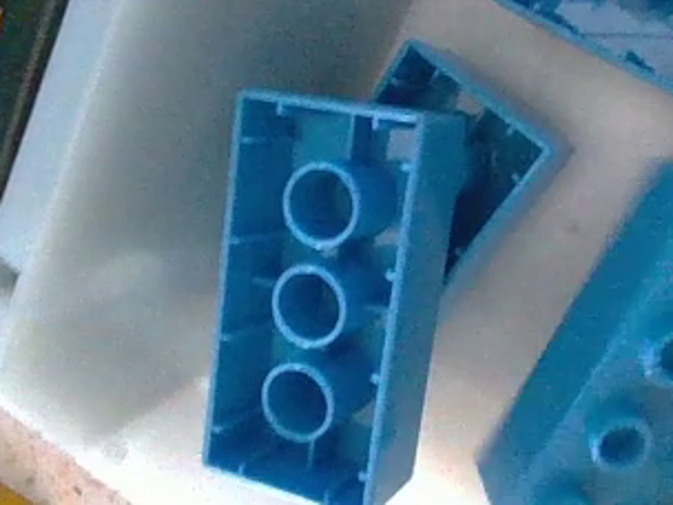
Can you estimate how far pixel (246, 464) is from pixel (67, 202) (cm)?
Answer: 5.2 cm
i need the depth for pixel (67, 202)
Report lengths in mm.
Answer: 119 mm
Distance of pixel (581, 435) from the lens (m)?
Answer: 0.134 m
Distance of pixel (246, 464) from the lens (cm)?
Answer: 14.2 cm
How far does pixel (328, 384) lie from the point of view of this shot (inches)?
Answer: 5.2 in
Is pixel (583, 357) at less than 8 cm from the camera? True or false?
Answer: false
